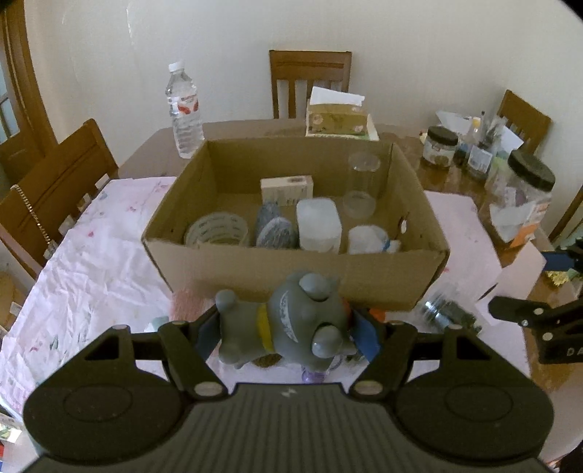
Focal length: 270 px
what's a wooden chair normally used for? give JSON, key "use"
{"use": "sitting on"}
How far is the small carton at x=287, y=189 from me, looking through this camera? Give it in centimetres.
40.1
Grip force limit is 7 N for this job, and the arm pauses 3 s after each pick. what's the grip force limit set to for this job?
The grip force limit is 7 N.
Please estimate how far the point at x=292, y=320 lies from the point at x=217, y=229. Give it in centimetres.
26.6
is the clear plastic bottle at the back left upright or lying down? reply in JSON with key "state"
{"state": "upright"}
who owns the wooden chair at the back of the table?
Can't tell from the photo.
